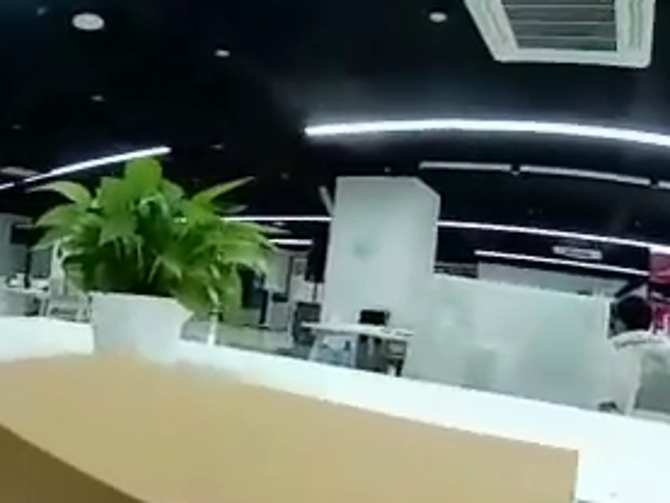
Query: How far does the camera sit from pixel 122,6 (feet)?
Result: 9.1
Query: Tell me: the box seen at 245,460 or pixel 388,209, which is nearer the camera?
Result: box seen at 245,460
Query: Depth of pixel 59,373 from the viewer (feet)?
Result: 0.7
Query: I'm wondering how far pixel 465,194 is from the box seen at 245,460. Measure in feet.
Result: 19.1
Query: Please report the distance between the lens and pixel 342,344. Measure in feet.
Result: 14.0
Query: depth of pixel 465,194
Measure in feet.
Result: 18.7
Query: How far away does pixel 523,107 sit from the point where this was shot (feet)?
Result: 11.8
